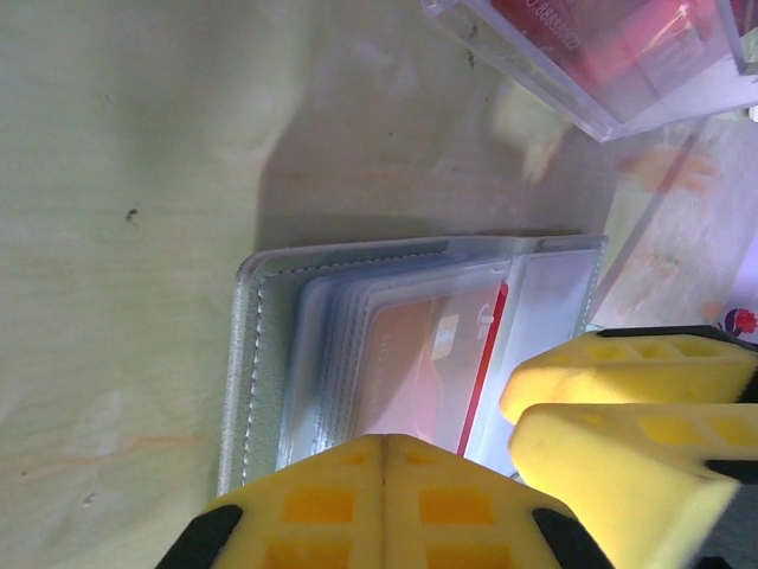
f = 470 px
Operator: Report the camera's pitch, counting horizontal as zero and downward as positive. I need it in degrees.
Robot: 41
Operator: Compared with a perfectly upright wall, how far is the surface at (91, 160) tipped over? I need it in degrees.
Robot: 90
